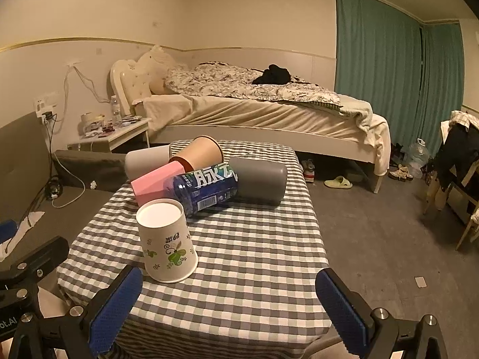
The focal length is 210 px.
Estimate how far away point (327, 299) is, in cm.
8.8
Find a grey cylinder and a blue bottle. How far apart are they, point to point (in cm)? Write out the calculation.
Grey cylinder: pixel (260, 179), depth ≈ 34.1 cm
Blue bottle: pixel (198, 190), depth ≈ 30.3 cm
Offset across the image ≈ 9.8 cm
Depth offset = 34.1 - 30.3 = 3.8 cm
Distance = √(offset across the image² + depth offset²) = √(9.8² + 3.8²) = 10.5 cm
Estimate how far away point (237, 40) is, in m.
2.070
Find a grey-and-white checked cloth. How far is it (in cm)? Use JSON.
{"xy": [245, 316], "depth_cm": 19.9}
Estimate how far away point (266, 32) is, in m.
1.940
